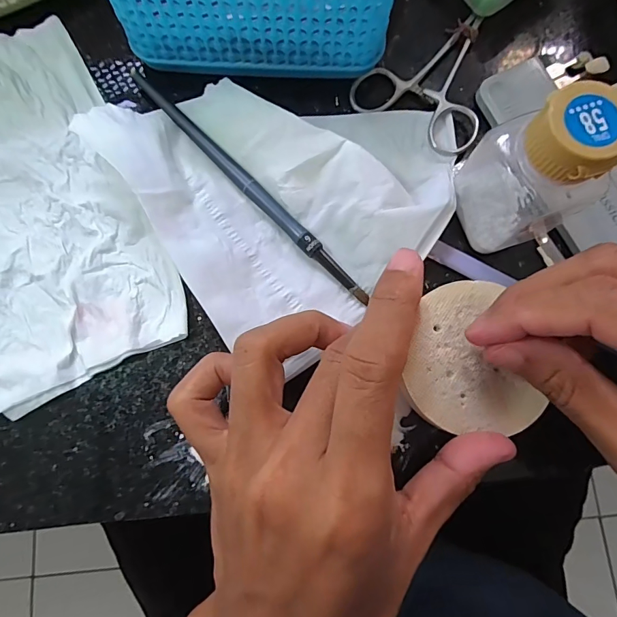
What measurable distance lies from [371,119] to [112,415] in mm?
189

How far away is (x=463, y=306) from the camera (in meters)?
0.183

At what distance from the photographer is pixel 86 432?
0.596 ft

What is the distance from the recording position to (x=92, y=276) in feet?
0.628

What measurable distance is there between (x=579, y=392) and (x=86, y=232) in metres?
0.216

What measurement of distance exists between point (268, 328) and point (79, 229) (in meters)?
0.117

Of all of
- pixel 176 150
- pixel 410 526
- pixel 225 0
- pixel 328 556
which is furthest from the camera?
pixel 176 150

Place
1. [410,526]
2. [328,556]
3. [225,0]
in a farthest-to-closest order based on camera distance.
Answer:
[225,0], [410,526], [328,556]

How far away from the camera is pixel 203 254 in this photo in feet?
0.581

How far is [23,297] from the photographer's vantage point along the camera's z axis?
19.2 cm

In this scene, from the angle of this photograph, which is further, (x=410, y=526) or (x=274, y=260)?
(x=274, y=260)

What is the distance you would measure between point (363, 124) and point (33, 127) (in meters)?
0.166

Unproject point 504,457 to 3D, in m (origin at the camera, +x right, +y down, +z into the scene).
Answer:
(0.076, 0.058, 0.160)

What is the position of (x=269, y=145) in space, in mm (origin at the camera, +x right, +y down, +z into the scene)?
(-19, -77, 195)

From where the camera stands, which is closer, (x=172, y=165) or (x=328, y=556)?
(x=328, y=556)

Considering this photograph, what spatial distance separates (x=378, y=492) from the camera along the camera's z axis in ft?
0.380

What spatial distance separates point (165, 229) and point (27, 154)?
9.3 centimetres

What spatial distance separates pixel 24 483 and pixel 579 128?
0.832 ft

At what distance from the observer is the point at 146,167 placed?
17.8cm

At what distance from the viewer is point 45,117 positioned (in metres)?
0.207

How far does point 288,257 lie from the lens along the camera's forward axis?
19.8 centimetres

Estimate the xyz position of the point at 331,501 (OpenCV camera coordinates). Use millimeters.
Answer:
(6, 54, 116)

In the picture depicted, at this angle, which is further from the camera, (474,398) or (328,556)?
(474,398)
